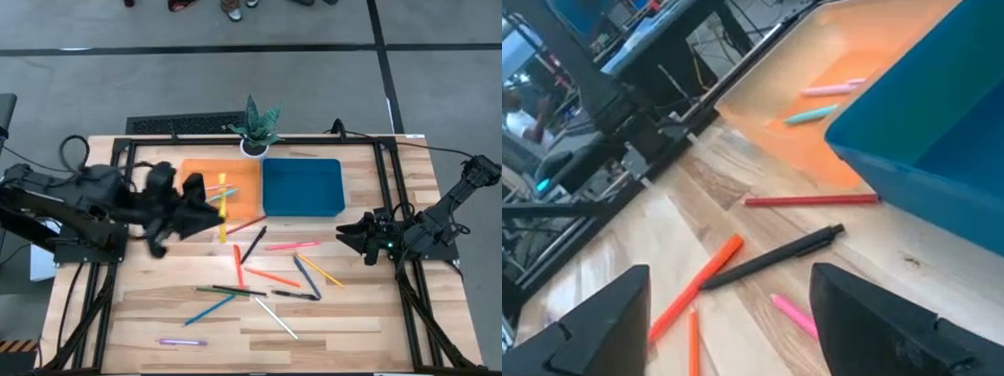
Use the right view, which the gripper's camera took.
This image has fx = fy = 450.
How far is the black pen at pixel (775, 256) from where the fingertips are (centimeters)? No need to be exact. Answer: 27 cm.
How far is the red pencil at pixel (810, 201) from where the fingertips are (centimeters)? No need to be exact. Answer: 30 cm.
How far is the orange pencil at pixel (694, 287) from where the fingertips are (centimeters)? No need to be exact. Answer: 32 cm.
